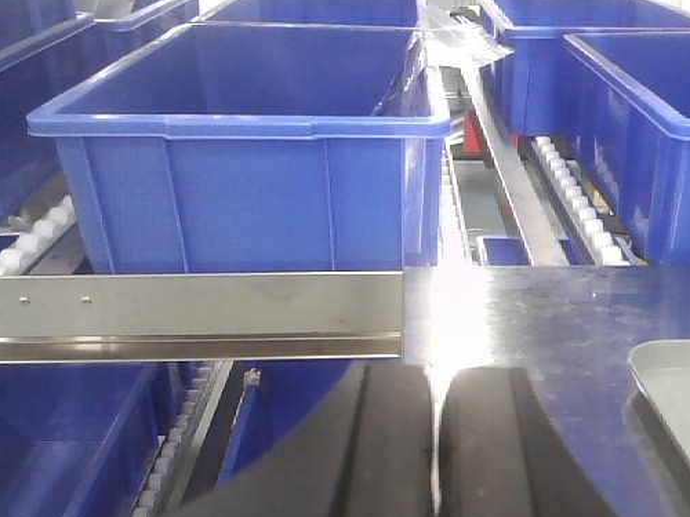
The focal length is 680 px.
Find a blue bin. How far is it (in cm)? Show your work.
Position in the image: (290, 156)
Opposite edges: (60, 149), (442, 145)
Apparent size = sqrt((442 - 60)**2 + (149 - 145)**2) = 382 px
Real size ~ 31.9 cm
Depth = focal length * real size / apparent size = 680 * 31.9 / 382 = 56.8 cm
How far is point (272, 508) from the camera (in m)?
0.075
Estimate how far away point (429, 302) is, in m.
0.551
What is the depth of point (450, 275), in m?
0.604
